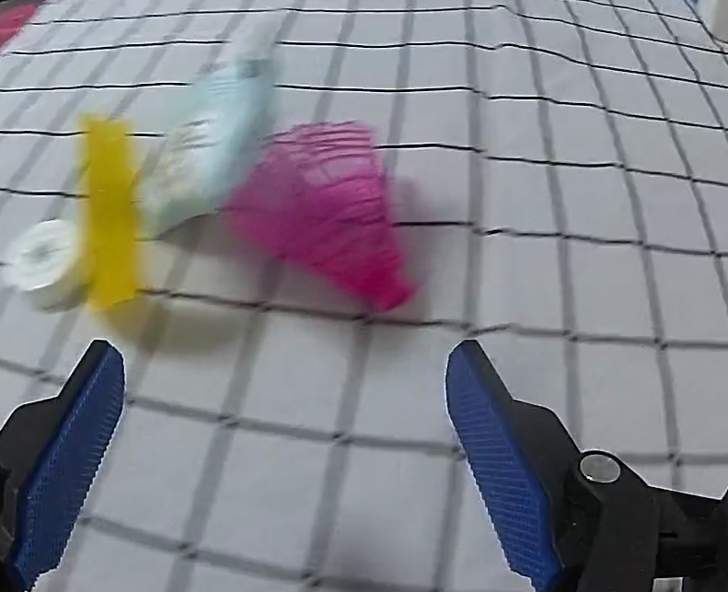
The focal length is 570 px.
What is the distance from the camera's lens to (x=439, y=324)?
20.1 cm

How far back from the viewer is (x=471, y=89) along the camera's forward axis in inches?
10.95

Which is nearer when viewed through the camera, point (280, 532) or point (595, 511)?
point (595, 511)

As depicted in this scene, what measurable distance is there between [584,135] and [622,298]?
9.6 cm

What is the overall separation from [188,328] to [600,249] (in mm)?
166

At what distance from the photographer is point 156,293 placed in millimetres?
211

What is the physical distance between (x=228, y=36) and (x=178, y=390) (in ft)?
0.79

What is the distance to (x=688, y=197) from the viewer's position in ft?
0.77

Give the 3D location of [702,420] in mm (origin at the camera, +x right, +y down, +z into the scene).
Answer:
(122, 48, 174)

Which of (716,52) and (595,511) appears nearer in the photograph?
(595,511)

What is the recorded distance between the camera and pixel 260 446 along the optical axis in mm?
177

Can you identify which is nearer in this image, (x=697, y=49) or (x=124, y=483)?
(x=124, y=483)

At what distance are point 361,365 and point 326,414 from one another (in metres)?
0.02

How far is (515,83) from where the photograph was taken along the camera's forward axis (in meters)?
0.28

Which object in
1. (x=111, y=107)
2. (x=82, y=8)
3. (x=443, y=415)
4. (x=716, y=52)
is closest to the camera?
(x=443, y=415)

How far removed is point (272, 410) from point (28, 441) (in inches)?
4.33

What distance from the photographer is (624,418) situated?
0.18 m

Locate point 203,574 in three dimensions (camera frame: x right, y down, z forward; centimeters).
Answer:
(-4.5, 8.6, 15.2)

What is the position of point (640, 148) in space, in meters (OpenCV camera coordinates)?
(0.141, -0.068, 0.254)

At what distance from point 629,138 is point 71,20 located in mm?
400

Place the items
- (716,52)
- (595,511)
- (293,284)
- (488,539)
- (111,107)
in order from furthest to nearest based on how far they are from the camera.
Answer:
1. (716,52)
2. (111,107)
3. (293,284)
4. (488,539)
5. (595,511)

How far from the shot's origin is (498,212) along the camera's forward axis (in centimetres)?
23.1

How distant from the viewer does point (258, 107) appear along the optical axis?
15.8cm
